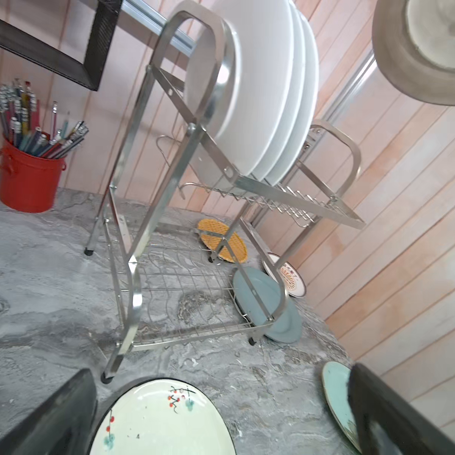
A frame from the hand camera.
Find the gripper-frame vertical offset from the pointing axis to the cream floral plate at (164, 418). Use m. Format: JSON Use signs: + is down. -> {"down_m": 0.285}
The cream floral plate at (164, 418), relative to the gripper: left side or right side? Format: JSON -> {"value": "left"}
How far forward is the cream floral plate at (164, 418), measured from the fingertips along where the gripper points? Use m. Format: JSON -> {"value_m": 0.151}
